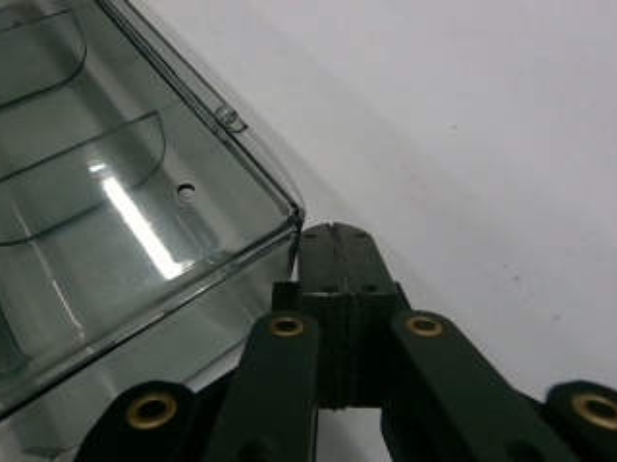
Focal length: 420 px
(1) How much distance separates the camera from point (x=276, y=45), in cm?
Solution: about 17.8 centimetres
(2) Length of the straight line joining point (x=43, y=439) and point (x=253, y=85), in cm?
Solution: about 13.3 centimetres
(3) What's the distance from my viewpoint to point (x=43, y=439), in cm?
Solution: about 8.1 centimetres
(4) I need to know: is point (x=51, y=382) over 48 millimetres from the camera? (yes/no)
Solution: yes
